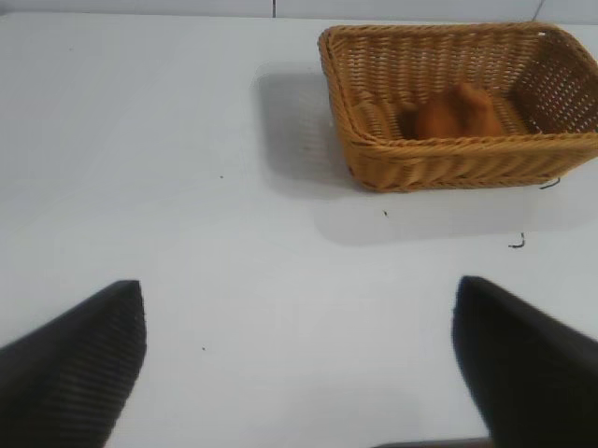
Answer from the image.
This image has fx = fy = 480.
Q1. Distance of the basket at (448, 163) from the lens? (in centimeters)
A1. 43 cm

Q2. At what distance from the camera does the spot at pixel (431, 175) appear? (in centimeters)
A2. 45 cm

Q3. What is the distance between the camera and the spot at pixel (63, 147)? (in centimeters)
A3. 48 cm

Q4. The basket at (448, 163) from the spot at pixel (501, 40), distance? (in centimeters)
A4. 20 cm

Q5. Which of the spot at pixel (501, 40) and the spot at pixel (192, 327) is at the greater distance from the camera?
A5. The spot at pixel (501, 40)

Q6. Could you estimate how far the spot at pixel (310, 100) is from the camera? (in centimeters)
A6. 56 cm

